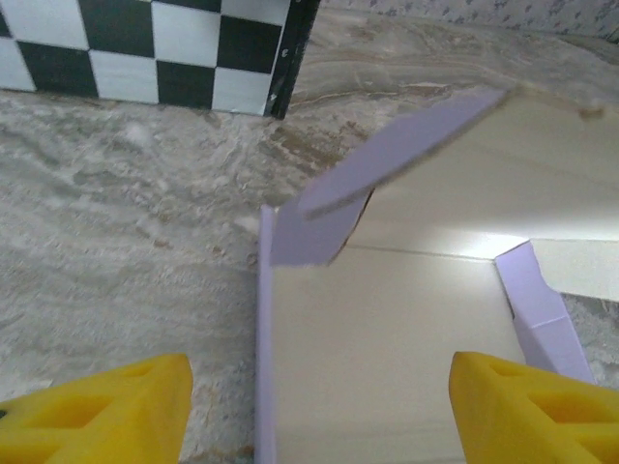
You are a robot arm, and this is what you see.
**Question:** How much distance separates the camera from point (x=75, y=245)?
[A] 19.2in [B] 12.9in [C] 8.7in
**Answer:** [C]

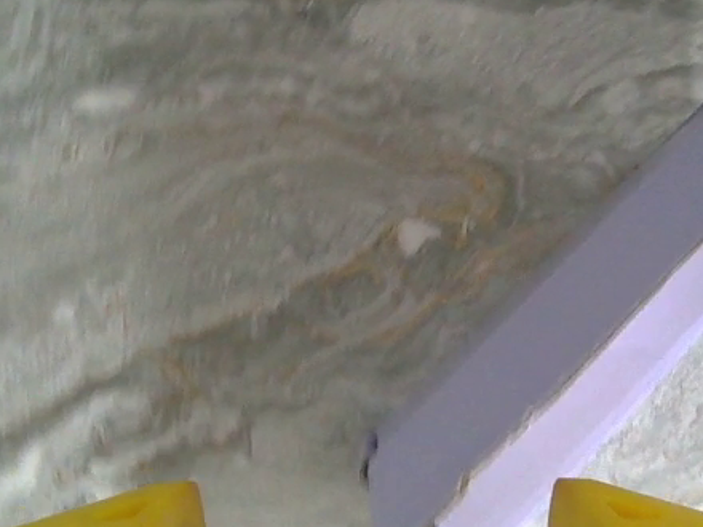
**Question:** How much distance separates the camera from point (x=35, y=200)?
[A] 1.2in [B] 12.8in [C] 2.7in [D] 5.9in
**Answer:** [B]

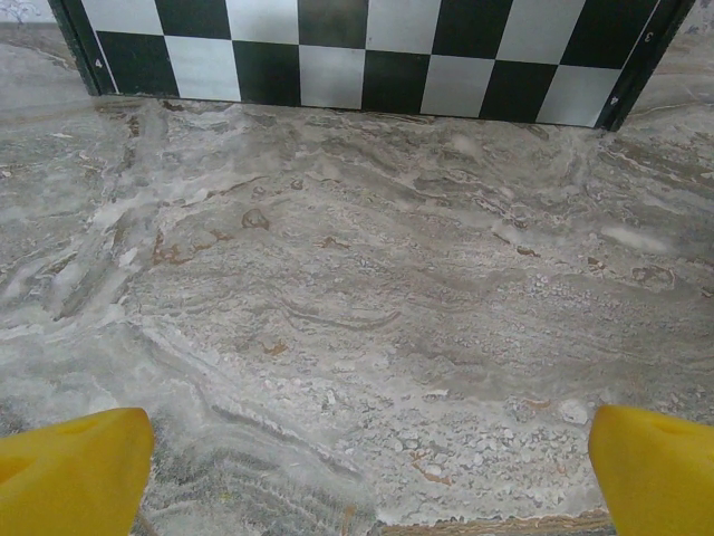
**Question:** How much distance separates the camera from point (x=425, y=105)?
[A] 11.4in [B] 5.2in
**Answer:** [A]

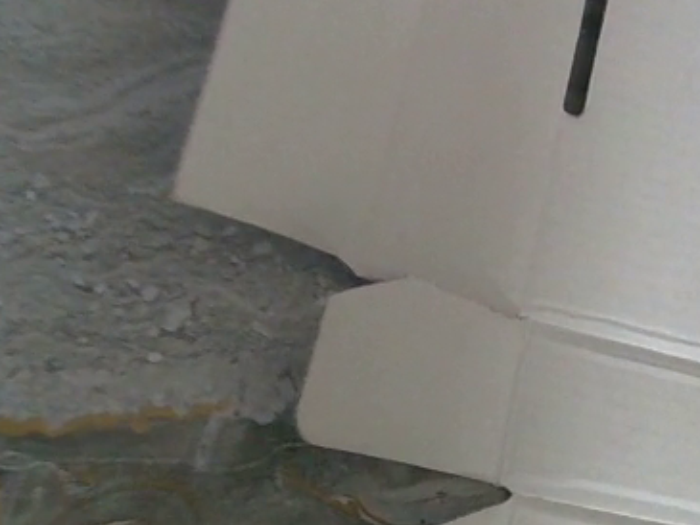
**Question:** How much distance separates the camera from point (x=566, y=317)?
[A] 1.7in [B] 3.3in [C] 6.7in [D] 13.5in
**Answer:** [C]

